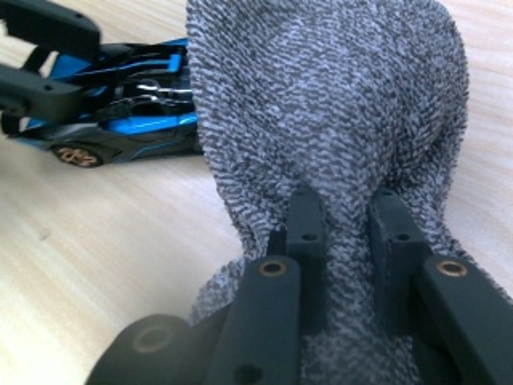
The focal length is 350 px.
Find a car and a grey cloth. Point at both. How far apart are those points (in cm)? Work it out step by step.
Car: pixel (135, 124), depth ~ 16.3 cm
Grey cloth: pixel (329, 77), depth ~ 9.6 cm
Gap in the image plane ~ 8.7 cm
Depth gap = 16.3 - 9.6 = 6.7 cm
Total distance = sqrt(gap in the image plane**2 + depth gap**2) = sqrt(8.7**2 + 6.7**2) = 11.0 cm
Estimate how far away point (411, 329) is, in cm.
7.8
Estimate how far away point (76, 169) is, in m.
0.187
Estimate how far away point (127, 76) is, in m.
0.164
